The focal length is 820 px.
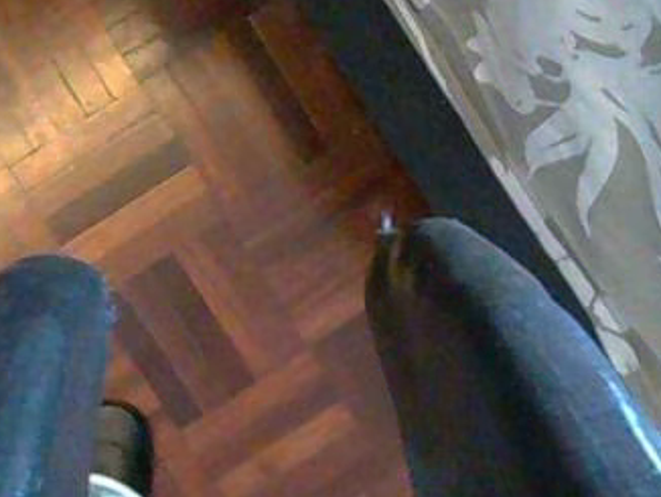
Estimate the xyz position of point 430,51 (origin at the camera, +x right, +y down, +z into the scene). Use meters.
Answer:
(0.056, -0.112, 0.491)

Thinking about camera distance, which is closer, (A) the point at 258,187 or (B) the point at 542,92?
(B) the point at 542,92

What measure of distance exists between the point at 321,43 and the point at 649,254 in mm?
366

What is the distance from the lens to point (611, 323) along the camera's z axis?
0.49 meters

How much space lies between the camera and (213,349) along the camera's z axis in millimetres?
671

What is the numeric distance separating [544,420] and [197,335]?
62.1 cm

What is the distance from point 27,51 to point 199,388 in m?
0.31

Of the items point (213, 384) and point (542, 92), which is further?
point (213, 384)

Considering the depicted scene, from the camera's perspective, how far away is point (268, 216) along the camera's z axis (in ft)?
2.22

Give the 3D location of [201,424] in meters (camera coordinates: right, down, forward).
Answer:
(-0.109, 0.149, 0.669)

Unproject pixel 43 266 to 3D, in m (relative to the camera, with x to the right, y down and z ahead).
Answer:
(-0.030, 0.002, 0.082)

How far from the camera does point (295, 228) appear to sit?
67.9 centimetres

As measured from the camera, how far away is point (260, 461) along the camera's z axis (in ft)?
2.21

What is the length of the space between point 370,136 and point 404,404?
1.991ft

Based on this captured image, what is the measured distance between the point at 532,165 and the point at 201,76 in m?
0.32

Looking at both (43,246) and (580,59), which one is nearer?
(580,59)

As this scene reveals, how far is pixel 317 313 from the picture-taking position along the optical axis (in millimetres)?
682

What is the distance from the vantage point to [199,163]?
2.198ft

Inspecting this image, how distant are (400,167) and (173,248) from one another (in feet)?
0.65

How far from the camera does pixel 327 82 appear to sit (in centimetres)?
68.5

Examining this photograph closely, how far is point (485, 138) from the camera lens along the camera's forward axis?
498 mm
